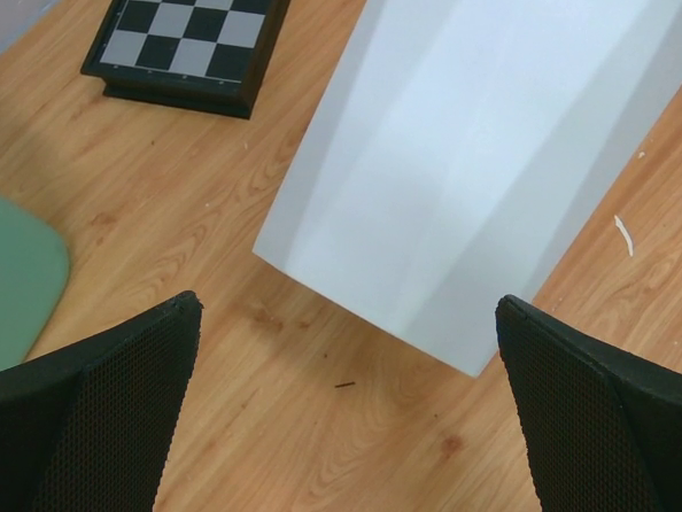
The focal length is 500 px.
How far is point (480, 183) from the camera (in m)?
0.245
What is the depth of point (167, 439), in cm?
12.4
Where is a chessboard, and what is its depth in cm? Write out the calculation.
Position in the image: (183, 46)
Edge pixels: (107, 12), (276, 40)
Span in pixels = sqrt((276 - 107)**2 + (40 - 12)**2) = 171 px
Actual span ~ 16.5 cm
Distance = focal length * actual span / span in pixels = 500 * 16.5 / 171 = 48.2 cm
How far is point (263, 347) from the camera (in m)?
0.393
